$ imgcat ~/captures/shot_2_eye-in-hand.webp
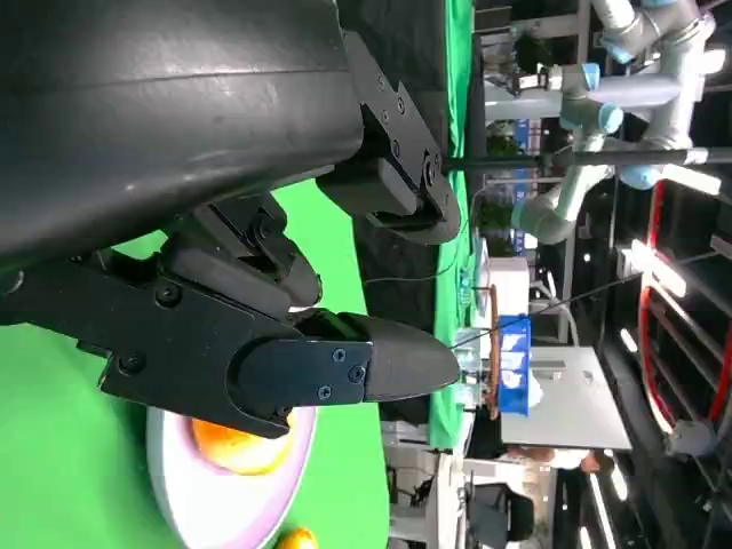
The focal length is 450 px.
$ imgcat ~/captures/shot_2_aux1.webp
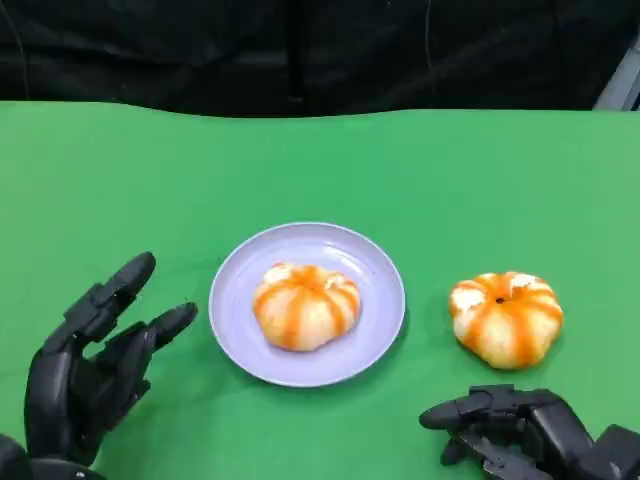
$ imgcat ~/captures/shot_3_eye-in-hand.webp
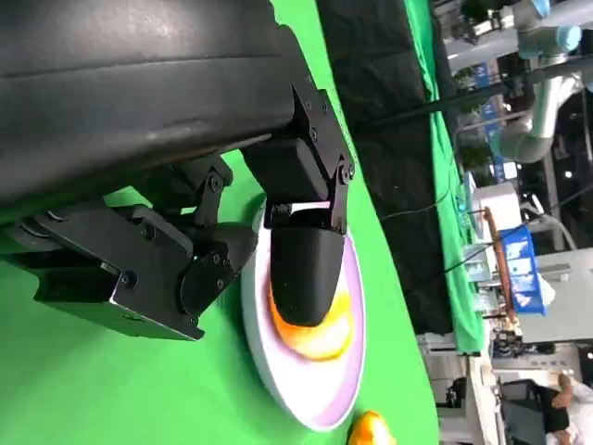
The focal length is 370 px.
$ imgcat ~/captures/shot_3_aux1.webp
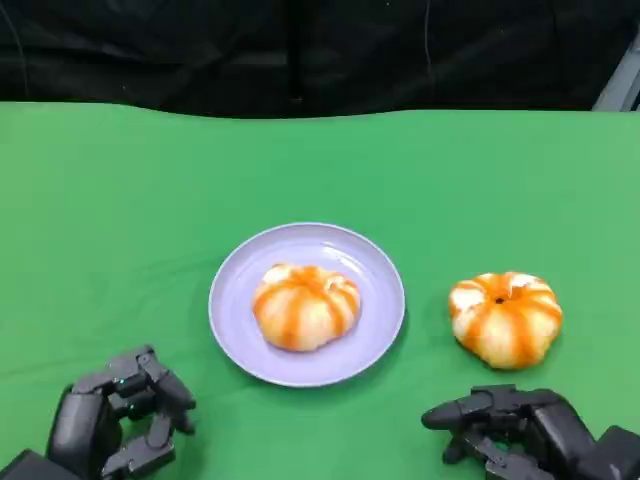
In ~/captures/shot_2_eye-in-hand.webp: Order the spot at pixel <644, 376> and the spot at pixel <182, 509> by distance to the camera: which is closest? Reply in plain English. The spot at pixel <182, 509>, I think.
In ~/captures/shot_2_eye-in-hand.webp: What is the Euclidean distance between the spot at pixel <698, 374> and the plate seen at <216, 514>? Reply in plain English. They're about 5.67 metres apart.
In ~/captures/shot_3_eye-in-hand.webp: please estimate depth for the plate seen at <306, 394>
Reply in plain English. I'd say 0.27 metres.
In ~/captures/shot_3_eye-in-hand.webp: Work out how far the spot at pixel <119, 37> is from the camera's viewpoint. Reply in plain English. Close to 0.06 metres.
